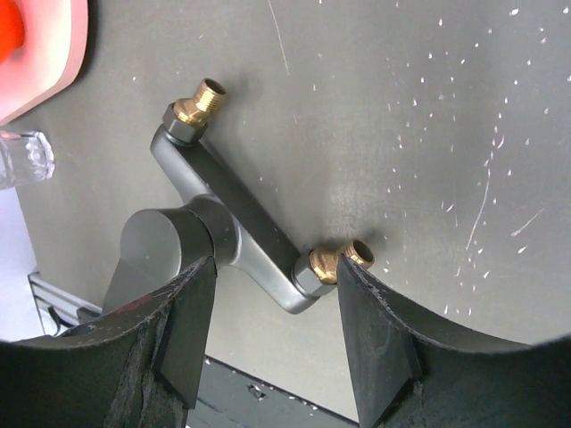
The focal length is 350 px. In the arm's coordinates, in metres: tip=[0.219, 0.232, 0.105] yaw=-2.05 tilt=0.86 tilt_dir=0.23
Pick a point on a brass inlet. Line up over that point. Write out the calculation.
Brass inlet: pixel (194, 111)
Spot straight below the gripper: (367, 219)
Gap right in the picture ≈ -0.112 m
Gap up in the picture ≈ 0.067 m
Picture right, in the arm's axes = (cos(yaw), sin(yaw)) = (cos(-2.05), sin(-2.05)) = (-0.461, -0.887)
Picture up, in the arm's axes = (-sin(yaw), cos(yaw)) = (0.887, -0.461)
Move = gap right · picture right + gap up · picture up = -0.112 · (-0.461, -0.887) + 0.067 · (0.887, -0.461) = (0.111, 0.068) m
Target = tip + move = (0.219, 0.232) + (0.111, 0.068) = (0.330, 0.300) m
Length of the move = √(0.111² + 0.068²) = 0.130 m
Already lined up (within 0.02 m)? 0.130 ≥ 0.02, so no
